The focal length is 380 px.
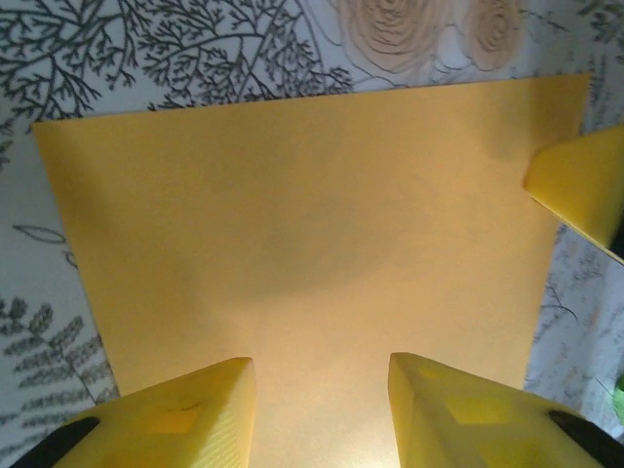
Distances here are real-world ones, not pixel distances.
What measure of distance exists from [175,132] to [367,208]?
57 millimetres

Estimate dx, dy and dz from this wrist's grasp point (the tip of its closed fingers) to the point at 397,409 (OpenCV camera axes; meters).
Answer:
(0.017, 0.005, -0.008)

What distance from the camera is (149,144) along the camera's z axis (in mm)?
74

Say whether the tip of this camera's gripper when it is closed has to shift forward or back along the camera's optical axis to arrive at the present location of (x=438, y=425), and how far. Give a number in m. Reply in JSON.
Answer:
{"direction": "back", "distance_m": 0.034}

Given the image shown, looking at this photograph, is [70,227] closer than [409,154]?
Yes

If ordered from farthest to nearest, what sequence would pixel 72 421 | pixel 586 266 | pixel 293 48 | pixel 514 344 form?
1. pixel 586 266
2. pixel 514 344
3. pixel 293 48
4. pixel 72 421

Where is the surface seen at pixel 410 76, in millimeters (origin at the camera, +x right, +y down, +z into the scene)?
(26, -44, 105)

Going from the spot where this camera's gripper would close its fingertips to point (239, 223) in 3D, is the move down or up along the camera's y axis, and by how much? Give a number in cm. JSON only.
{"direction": "up", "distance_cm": 3.7}

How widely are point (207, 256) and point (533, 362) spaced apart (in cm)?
21.8

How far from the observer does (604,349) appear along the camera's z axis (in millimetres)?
304

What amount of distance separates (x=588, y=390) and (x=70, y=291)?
15.15 inches

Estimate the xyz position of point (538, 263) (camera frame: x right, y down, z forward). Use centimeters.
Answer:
(11.0, 1.4, 18.6)

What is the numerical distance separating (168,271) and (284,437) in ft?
0.24

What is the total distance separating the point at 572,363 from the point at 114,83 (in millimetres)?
319

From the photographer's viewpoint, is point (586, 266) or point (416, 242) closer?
point (416, 242)

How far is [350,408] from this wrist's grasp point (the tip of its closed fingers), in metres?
0.05

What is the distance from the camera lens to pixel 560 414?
6.2cm

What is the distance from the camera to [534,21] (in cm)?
12.7

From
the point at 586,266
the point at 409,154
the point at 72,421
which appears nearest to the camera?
the point at 72,421

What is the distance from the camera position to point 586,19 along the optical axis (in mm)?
143

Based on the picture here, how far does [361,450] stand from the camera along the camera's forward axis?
5.87 inches

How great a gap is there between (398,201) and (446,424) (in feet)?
0.23

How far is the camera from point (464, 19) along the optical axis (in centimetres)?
10.9

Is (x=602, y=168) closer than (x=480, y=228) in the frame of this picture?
Yes

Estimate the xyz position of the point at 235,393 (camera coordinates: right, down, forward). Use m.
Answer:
(-0.016, 0.032, 0.075)

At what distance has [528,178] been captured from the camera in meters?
0.13

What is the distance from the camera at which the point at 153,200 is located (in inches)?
3.04
